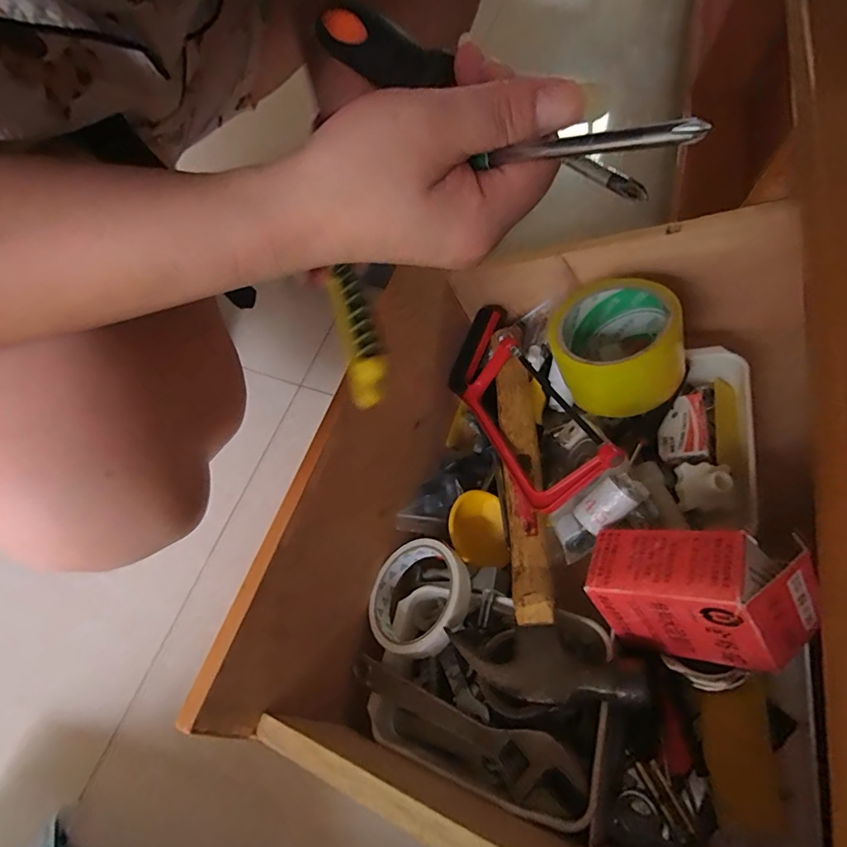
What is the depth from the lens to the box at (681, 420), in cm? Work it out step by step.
Edge pixels: (694, 388), (694, 459)
Real size across the view ~ 5.9 cm
Size in the image = 459 - 388 = 71 px
Focal length ~ 470 px
Depth = focal length * real size / size in the image = 470 * 5.9 / 71 = 39.1 cm
